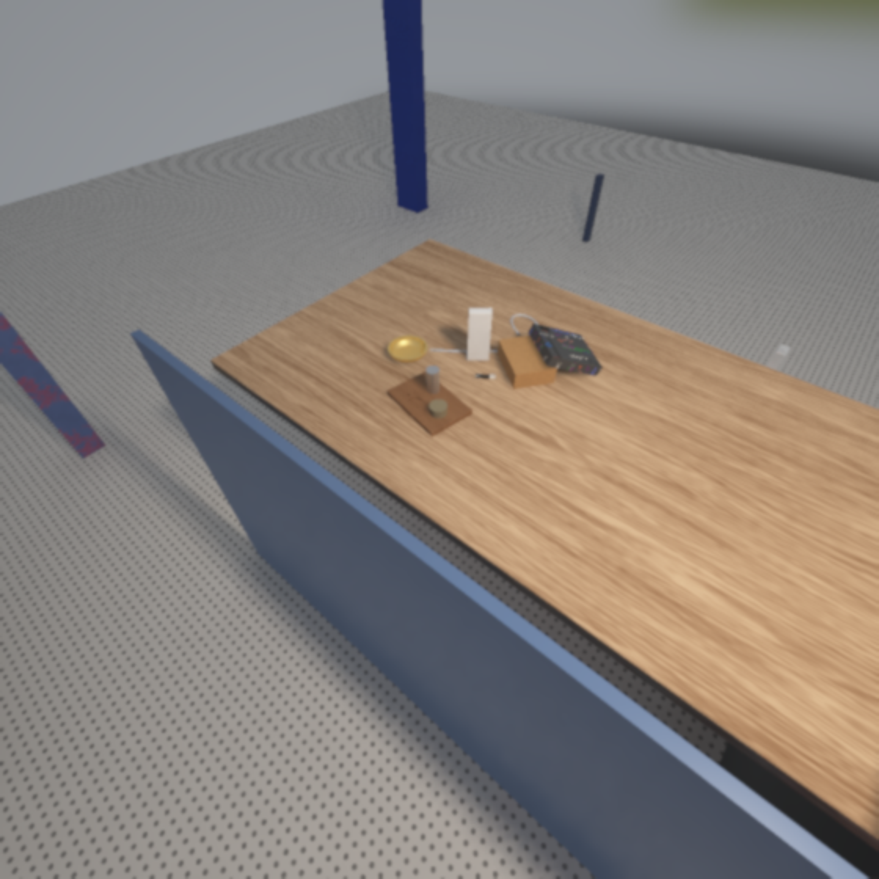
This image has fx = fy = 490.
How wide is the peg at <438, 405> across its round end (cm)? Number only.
3.8
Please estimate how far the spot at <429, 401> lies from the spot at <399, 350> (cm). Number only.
19.7
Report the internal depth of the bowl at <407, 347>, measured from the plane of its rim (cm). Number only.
1.8
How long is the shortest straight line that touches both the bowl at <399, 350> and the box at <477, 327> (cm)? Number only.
9.4
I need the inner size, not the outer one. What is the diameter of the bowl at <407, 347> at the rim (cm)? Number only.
8.4
